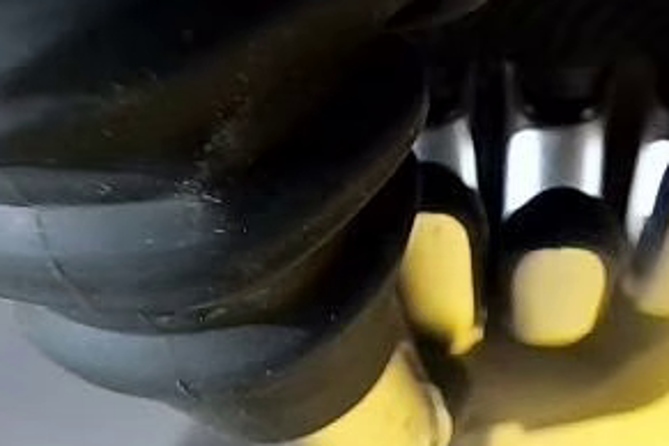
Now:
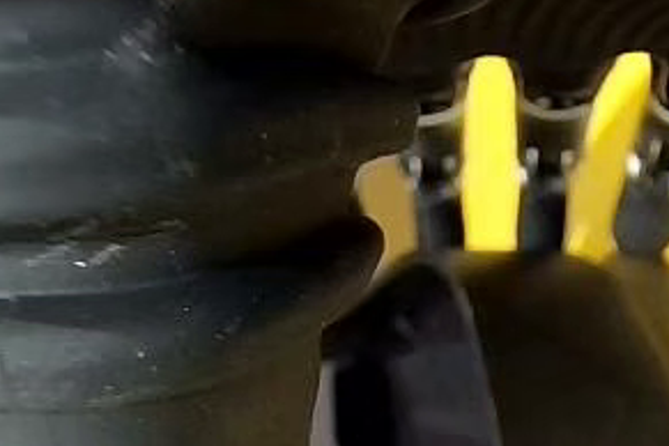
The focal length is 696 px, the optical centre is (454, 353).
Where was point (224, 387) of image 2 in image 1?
on the gripper
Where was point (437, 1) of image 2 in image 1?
on the gripper
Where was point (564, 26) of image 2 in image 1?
on the gripper
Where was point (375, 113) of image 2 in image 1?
on the gripper
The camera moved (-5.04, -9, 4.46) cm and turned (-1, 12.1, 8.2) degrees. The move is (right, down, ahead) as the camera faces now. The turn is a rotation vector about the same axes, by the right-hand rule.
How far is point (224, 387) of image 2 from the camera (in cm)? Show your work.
Match in image 1: it moves with the camera, so can't triangulate
Depth ≈ 6.3 cm
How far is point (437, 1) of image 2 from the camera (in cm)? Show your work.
Match in image 1: it moves with the camera, so can't triangulate
Depth ≈ 6.9 cm
